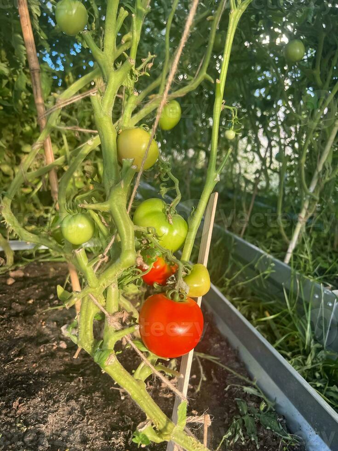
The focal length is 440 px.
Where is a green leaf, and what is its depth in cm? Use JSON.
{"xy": [182, 415], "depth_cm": 49.5}
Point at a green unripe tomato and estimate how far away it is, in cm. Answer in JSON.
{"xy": [162, 223], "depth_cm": 54.0}
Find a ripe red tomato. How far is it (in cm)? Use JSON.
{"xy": [170, 325], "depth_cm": 50.3}
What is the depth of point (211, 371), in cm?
74.2
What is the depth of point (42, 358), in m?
0.70
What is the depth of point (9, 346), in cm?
71.0
